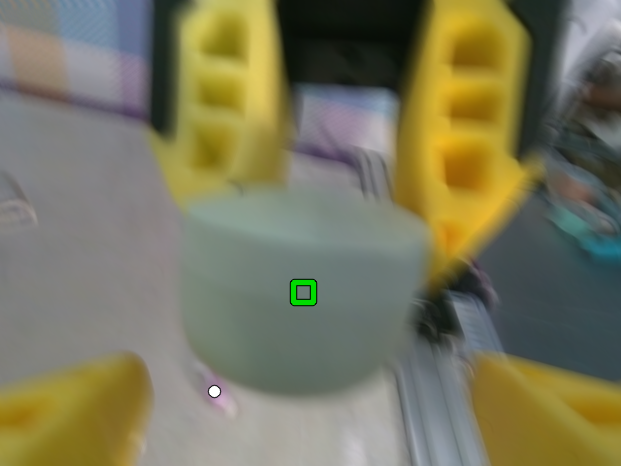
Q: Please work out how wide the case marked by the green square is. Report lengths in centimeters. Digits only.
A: 3.3
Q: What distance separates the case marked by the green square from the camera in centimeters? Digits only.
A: 4.4
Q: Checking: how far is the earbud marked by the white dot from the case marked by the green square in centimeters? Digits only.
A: 29.3
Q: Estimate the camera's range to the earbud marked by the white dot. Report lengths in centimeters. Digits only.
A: 30.2
